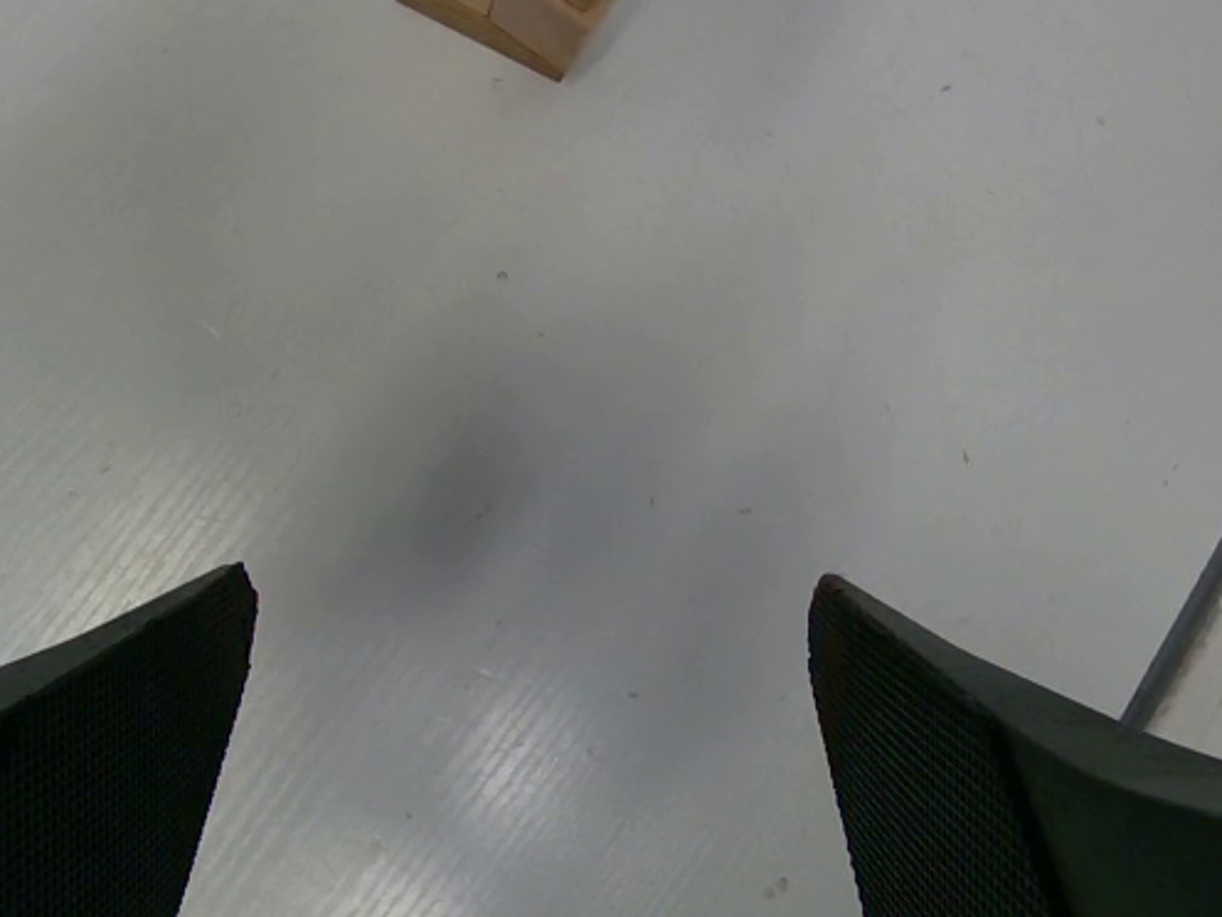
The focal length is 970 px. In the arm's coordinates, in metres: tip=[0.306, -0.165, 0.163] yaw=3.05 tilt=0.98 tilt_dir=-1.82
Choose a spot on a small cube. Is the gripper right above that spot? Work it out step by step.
Small cube: pixel (543, 20)
Going straight down, the gripper lands at: (440, 571)
Offset right in the picture ≈ 0.024 m
Offset up in the picture ≈ 0.164 m
Picture right, in the arm's axes = (cos(yaw), sin(yaw)) = (cos(3.05), sin(3.05)) = (-0.996, 0.091)
Picture up, in the arm's axes = (-sin(yaw), cos(yaw)) = (-0.091, -0.996)
Move = offset right * picture right + offset up * picture up = 0.024 * (-0.996, 0.091) + 0.164 * (-0.091, -0.996) = (-0.039, -0.161) m
Target = tip + move = (0.306, -0.165) + (-0.039, -0.161) = (0.267, -0.326) m
Distance to move = sqrt((-0.039)^2 + (-0.161)^2) = 0.166 m
Lined up (within 0.02 m)? 0.166 >= 0.02, so no
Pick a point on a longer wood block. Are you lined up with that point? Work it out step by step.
Longer wood block: pixel (432, 3)
Going straight down, the gripper lands at: (440, 571)
Offset right in the picture ≈ -0.007 m
Offset up in the picture ≈ 0.178 m
Picture right, in the arm's axes = (cos(yaw), sin(yaw)) = (cos(3.05), sin(3.05)) = (-0.996, 0.091)
Picture up, in the arm's axes = (-sin(yaw), cos(yaw)) = (-0.091, -0.996)
Move = offset right * picture right + offset up * picture up = -0.007 * (-0.996, 0.091) + 0.178 * (-0.091, -0.996) = (-0.009, -0.178) m
Target = tip + move = (0.306, -0.165) + (-0.009, -0.178) = (0.297, -0.343) m
Distance to move = sqrt((-0.009)^2 + (-0.178)^2) = 0.178 m
Lined up (within 0.02 m)? 0.178 >= 0.02, so no
